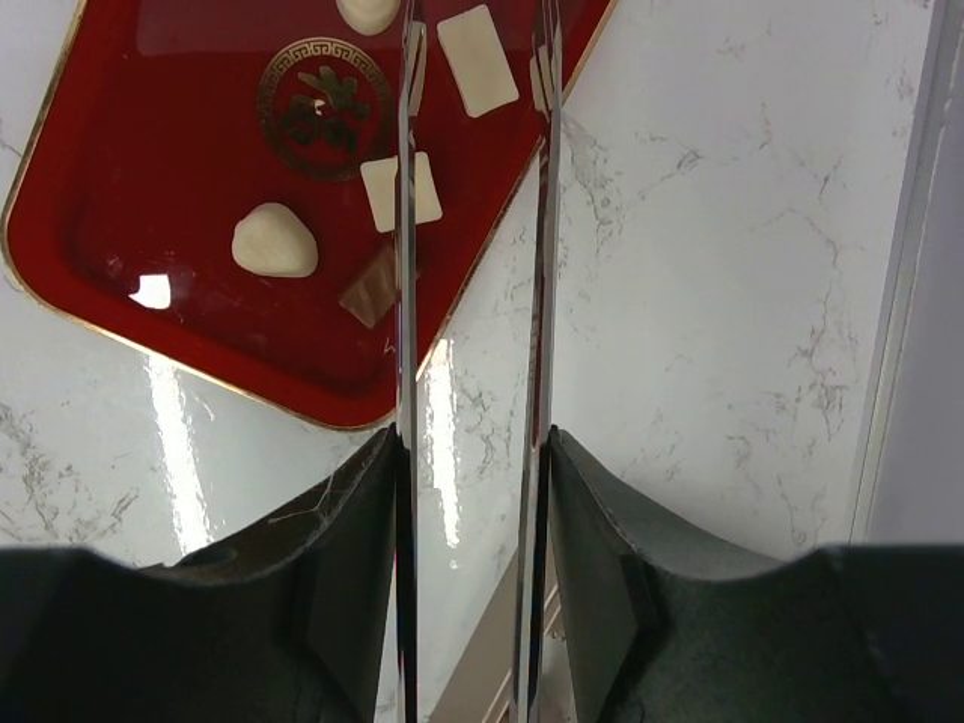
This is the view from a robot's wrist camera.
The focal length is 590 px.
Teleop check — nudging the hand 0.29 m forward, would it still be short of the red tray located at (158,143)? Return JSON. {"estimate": false}
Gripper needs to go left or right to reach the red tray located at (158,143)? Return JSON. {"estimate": "left"}
